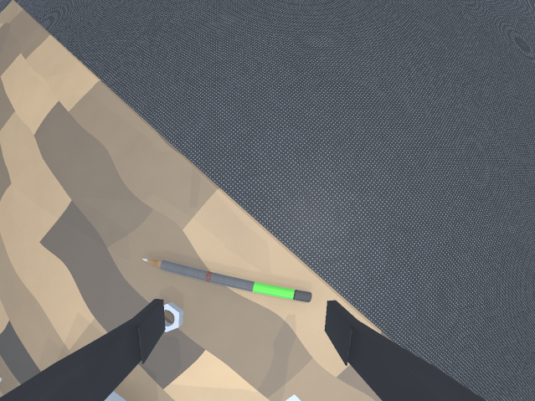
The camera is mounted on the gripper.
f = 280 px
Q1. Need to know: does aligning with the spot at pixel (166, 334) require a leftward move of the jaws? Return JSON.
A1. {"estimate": true}

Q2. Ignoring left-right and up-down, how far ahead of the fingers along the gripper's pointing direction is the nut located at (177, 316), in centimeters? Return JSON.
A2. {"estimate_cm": 4.7}

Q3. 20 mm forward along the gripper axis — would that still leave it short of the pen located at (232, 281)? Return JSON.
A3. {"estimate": true}

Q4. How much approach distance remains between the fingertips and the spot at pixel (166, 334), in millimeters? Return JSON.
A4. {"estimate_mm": 55}

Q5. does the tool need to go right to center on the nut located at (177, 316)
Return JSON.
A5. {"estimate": false}

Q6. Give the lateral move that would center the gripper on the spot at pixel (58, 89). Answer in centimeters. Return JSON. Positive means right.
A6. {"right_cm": -21.3}

